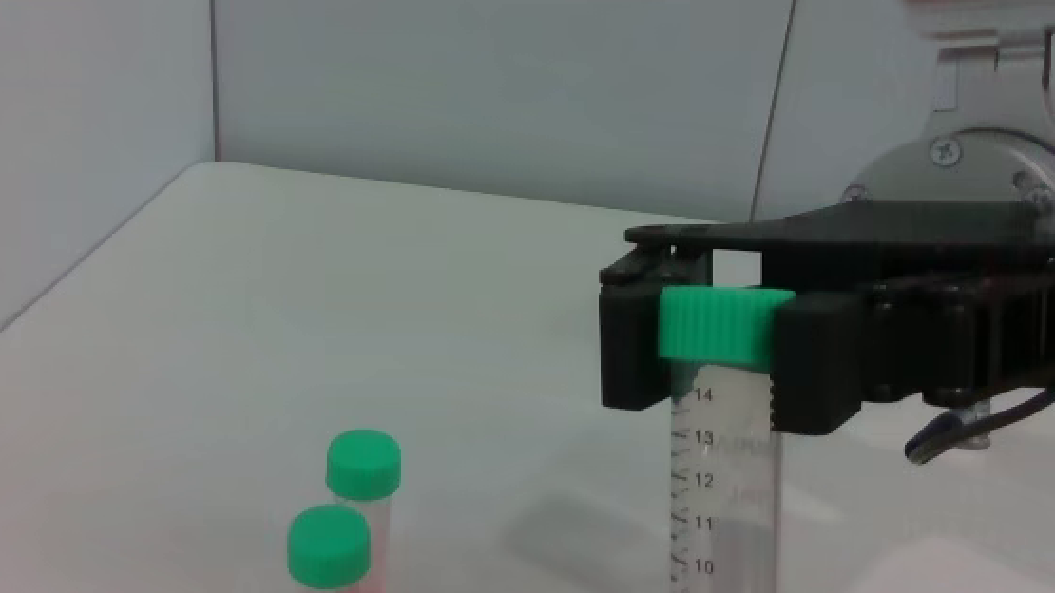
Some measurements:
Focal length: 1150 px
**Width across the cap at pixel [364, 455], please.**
0.8 inches

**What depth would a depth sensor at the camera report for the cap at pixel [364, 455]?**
12.6 inches

